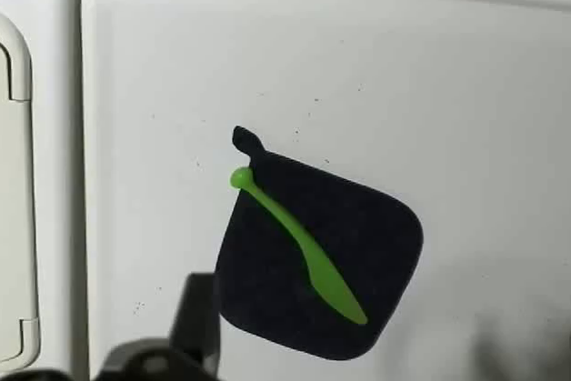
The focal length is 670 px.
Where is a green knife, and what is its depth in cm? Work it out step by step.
Location: (326, 278)
Endpoints: (238, 168), (361, 324)
Size in pixels = √((361 − 238)² + (324 − 168)²) = 199 px
True size ≈ 17.8 cm
Depth = focal length × true size / size in pixels = 670 × 17.8 / 199 = 59.9 cm
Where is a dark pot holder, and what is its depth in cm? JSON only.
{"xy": [271, 297], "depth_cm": 58.8}
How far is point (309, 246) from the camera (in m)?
0.561
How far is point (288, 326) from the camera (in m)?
0.601
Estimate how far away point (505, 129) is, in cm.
52.8
